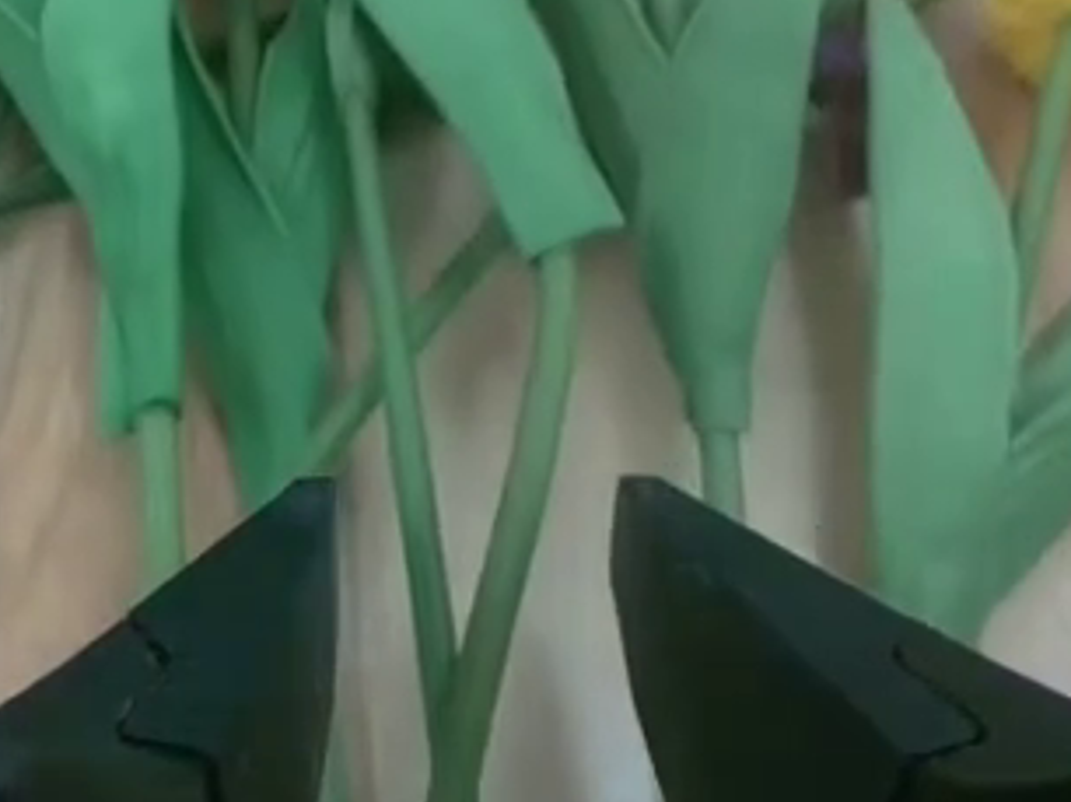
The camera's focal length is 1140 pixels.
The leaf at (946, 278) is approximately 0.7 in in width.
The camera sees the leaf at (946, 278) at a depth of 5.4 in.
